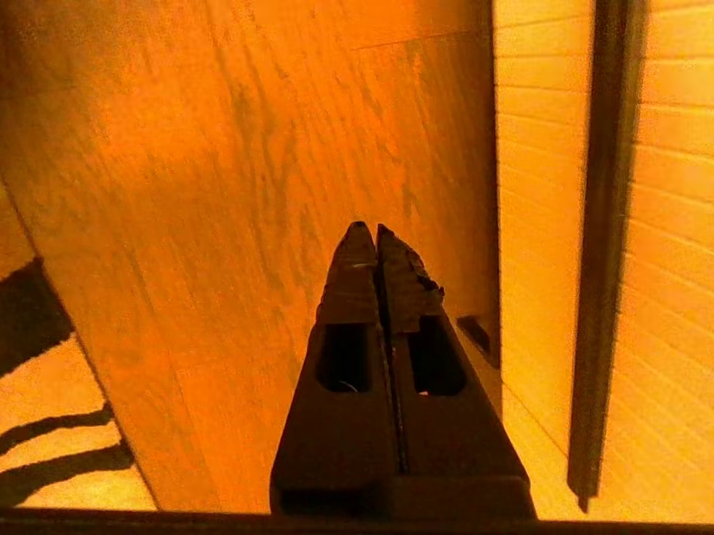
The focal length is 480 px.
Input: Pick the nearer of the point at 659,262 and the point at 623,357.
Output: The point at 659,262.
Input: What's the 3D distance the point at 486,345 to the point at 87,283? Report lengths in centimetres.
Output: 45.0 cm.
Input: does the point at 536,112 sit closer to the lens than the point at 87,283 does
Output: Yes.
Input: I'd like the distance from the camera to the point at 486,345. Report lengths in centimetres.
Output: 55.9 cm.
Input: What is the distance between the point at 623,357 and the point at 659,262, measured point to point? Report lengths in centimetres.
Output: 7.9 cm.
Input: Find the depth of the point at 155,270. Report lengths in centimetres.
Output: 50.5 cm.
